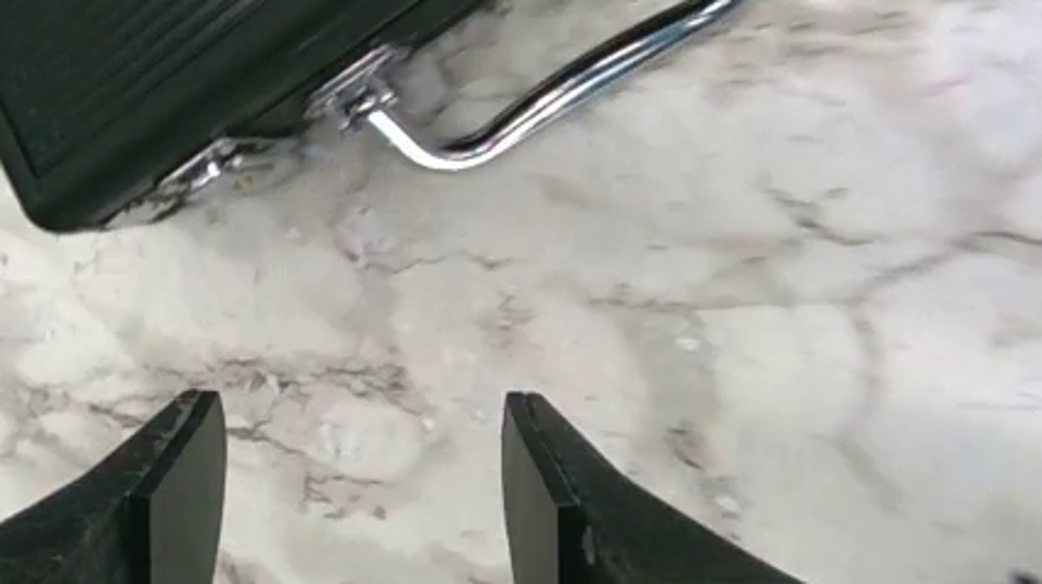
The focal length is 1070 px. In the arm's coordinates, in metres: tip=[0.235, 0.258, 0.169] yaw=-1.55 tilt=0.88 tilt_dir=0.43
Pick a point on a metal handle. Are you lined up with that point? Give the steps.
Metal handle: at (358, 98)
Going straight down, the gripper lands at: (637, 302)
Gap right in the picture ≈ -0.069 m
Gap up in the picture ≈ 0.056 m
Picture right, in the arm's axes = (cos(yaw), sin(yaw)) = (cos(-1.55), sin(-1.55)) = (0.021, -1.000)
Picture up, in the arm's axes = (-sin(yaw), cos(yaw)) = (1.000, 0.021)
Move = gap right · picture right + gap up · picture up = -0.069 · (0.021, -1.000) + 0.056 · (1.000, 0.021) = (0.055, 0.070) m
Target = tip + move = (0.235, 0.258) + (0.055, 0.070) = (0.290, 0.328) m
Length of the move = √(0.055² + 0.070²) = 0.089 m
Lined up (within 0.02 m)? 0.089 ≥ 0.02, so no
